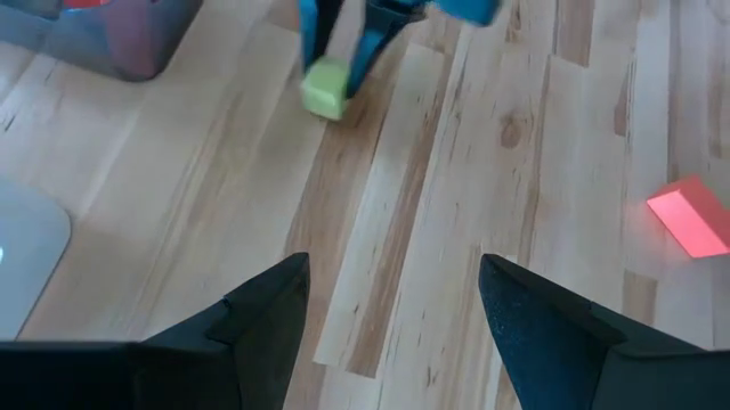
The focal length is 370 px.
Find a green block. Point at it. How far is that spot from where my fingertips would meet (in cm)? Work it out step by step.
Where the fingertips would meet: at (402, 272), depth: about 11.0 cm
Green block: at (325, 79), depth: about 26.9 cm
Ahead = object depth - fingertip depth = 26.9 - 11.0 = 15.9 cm
Right of the fingertips: about -4.1 cm
Down from the fingertips: about -11.3 cm
Distance = sqrt(ahead^2 + right^2 + down^2) = sqrt(15.9^2 + (-4.1)^2 + (-11.3)^2) = 19.9 cm
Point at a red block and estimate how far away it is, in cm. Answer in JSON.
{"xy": [686, 204], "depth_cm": 29.5}
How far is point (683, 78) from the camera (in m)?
0.371
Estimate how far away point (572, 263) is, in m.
0.295
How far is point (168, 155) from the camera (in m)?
0.268
